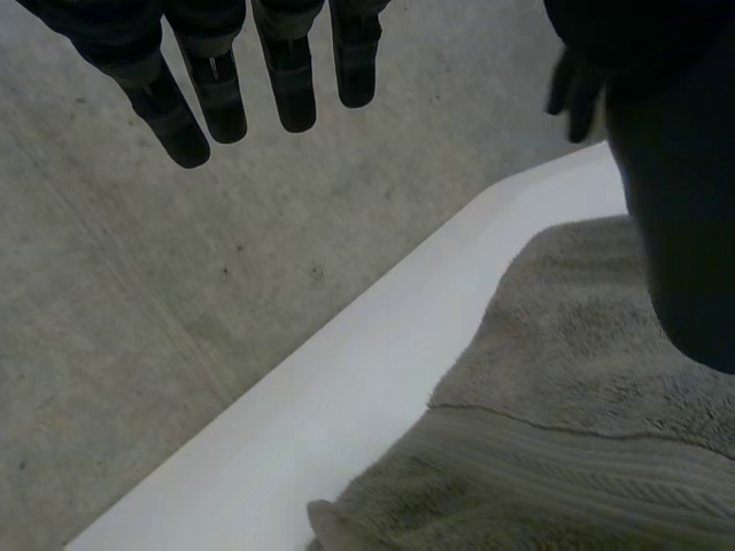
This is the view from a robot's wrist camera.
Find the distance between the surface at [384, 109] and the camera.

81 cm from the camera.

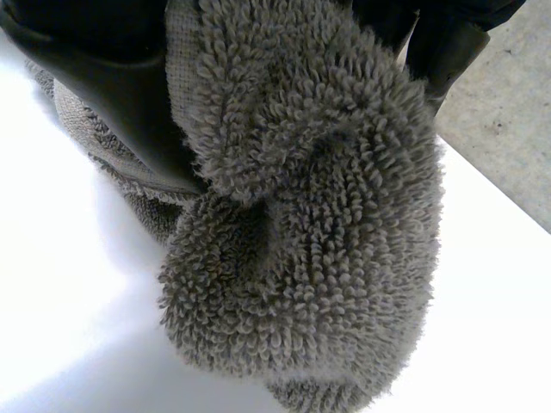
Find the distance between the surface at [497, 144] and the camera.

59 cm from the camera.

